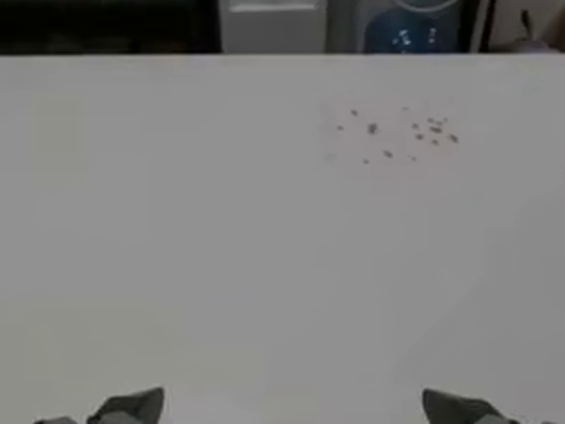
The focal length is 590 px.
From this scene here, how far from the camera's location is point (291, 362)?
335mm

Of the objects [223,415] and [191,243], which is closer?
[223,415]

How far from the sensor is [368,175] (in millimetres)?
474

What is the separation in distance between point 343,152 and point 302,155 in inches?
1.35

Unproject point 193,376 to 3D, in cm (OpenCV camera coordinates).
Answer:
(-5.1, 9.4, 32.7)

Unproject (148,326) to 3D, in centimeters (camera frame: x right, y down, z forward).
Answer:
(-8.2, 7.1, 35.5)

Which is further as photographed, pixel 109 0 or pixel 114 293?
pixel 109 0

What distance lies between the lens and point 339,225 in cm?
42.8

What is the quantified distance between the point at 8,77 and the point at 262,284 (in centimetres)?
39.8

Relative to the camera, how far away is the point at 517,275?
0.39 meters

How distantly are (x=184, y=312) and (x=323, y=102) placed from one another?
0.28 m

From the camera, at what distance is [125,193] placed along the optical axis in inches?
18.07

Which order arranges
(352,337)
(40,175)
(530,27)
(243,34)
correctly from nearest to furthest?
(352,337), (40,175), (243,34), (530,27)

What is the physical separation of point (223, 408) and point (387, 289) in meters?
0.13

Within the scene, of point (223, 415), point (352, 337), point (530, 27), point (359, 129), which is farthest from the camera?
point (530, 27)

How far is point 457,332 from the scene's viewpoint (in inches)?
13.84

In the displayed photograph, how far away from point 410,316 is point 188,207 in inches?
7.29

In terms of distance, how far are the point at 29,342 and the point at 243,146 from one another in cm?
24.2

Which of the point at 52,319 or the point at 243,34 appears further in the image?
the point at 243,34

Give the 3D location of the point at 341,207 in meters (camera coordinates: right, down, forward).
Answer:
(0.044, -0.003, 0.444)

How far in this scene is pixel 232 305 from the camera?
0.37 metres

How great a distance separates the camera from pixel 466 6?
1.74 m

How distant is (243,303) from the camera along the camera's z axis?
0.37 meters
